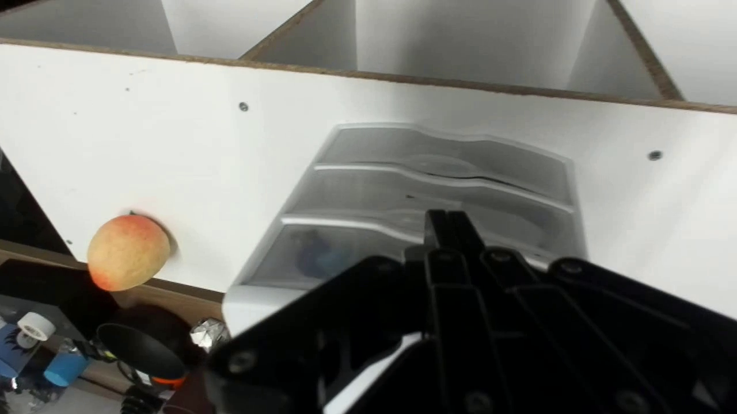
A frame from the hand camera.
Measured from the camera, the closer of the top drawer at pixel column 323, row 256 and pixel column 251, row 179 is the top drawer at pixel column 323, row 256.
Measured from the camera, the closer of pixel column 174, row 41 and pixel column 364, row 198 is pixel column 364, row 198.
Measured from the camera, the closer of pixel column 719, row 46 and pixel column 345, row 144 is pixel column 345, row 144.
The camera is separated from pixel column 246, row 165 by 373 millimetres.
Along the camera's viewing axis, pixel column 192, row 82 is 332 millimetres out.
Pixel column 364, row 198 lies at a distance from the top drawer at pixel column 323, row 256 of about 46 millimetres.
